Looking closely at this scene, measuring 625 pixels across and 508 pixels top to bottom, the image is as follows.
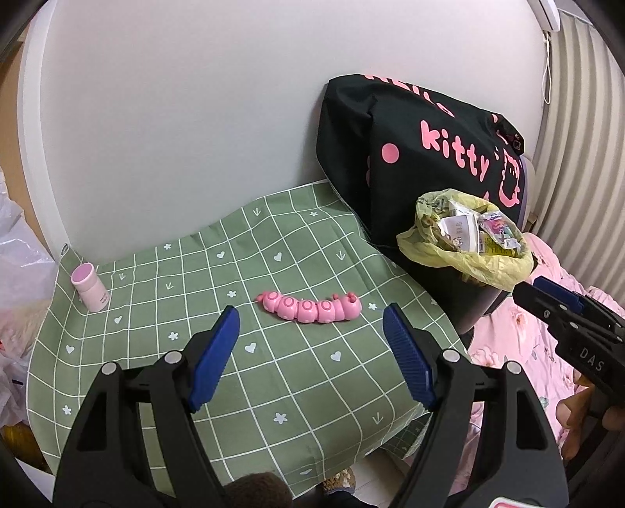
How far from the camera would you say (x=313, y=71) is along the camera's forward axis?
0.344 meters

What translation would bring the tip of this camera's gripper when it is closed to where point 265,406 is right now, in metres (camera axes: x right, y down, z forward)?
(-0.048, 0.133, 0.088)

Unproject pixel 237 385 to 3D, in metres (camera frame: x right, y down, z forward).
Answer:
(-0.082, 0.153, 0.234)

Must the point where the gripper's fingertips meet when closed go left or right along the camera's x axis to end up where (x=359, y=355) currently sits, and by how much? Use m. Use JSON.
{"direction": "right", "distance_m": 0.064}

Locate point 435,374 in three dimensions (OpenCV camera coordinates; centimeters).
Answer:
(4.4, 4.3, 6.7)

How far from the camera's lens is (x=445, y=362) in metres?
0.069

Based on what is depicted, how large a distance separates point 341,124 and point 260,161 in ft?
0.525

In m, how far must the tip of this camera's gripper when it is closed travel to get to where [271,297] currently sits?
0.198

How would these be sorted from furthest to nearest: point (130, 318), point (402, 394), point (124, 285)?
1. point (124, 285)
2. point (130, 318)
3. point (402, 394)

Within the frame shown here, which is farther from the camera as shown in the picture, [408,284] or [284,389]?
[408,284]

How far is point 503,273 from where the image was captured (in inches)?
9.76

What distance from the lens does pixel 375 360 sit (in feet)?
0.910

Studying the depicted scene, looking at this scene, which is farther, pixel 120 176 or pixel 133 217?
pixel 133 217

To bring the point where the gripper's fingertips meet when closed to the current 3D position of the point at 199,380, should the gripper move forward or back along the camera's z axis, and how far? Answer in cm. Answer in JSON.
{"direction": "back", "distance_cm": 6.3}

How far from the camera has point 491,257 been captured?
0.256m

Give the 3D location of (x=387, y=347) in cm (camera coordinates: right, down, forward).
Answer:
(10.4, 12.9, 29.4)

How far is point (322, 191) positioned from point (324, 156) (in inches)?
2.93

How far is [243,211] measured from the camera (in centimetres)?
43.0

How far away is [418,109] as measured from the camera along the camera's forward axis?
39.5cm

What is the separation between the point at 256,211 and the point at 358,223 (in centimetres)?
18.8

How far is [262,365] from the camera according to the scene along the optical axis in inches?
10.25

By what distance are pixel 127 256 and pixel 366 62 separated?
0.606 metres

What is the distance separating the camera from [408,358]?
0.277 feet

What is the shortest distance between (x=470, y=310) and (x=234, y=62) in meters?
0.580

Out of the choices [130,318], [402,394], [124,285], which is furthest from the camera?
[124,285]

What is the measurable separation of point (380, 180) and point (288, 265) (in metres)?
0.216

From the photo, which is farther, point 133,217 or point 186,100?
point 133,217
